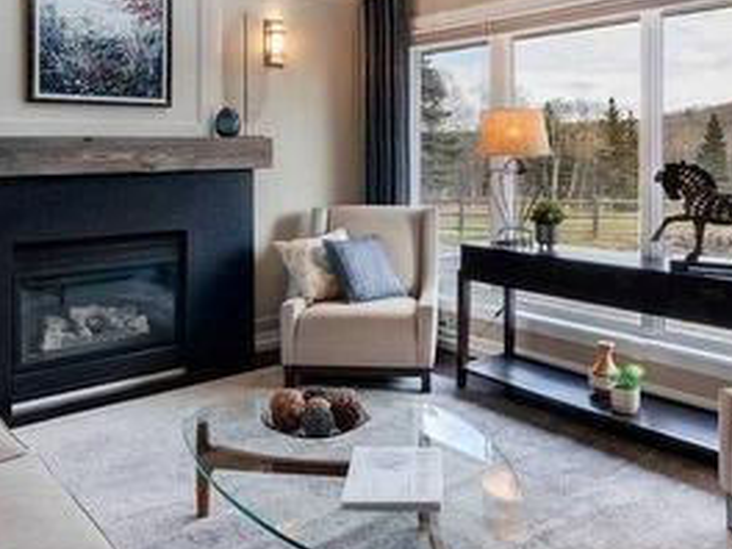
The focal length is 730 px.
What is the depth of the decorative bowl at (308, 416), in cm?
226.6
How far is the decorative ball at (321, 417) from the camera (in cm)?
217.3
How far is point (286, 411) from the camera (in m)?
2.227
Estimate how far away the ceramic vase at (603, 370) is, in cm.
325.2
